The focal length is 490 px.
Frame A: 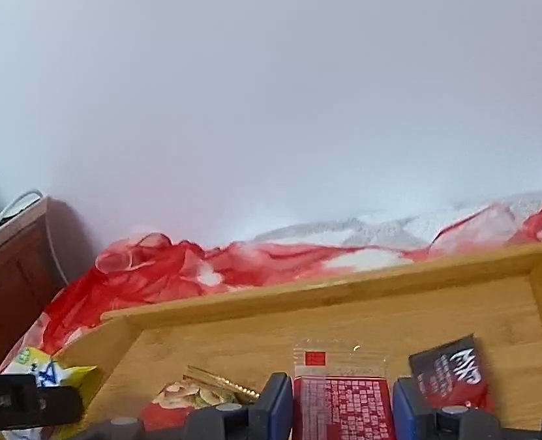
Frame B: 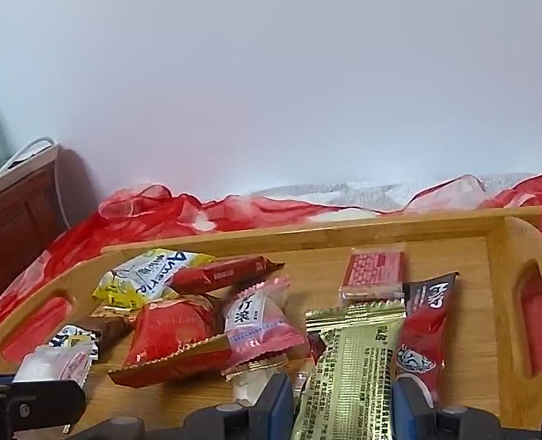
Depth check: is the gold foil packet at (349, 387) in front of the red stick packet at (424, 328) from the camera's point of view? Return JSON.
{"value": true}
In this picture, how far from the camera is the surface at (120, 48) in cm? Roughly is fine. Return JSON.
{"value_cm": 63}
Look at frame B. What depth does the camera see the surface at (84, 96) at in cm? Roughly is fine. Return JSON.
{"value_cm": 68}
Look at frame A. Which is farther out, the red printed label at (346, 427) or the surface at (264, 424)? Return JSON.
{"value": "red printed label at (346, 427)"}
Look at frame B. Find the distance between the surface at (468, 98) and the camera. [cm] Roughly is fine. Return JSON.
{"value_cm": 51}
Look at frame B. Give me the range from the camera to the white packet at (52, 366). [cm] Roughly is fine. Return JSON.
{"value_cm": 20}
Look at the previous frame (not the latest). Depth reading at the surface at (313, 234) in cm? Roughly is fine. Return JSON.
{"value_cm": 51}
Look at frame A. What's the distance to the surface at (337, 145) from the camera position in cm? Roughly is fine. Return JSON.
{"value_cm": 54}
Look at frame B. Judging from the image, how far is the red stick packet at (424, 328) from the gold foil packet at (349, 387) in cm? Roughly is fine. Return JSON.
{"value_cm": 9}
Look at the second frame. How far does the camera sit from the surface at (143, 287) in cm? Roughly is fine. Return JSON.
{"value_cm": 35}
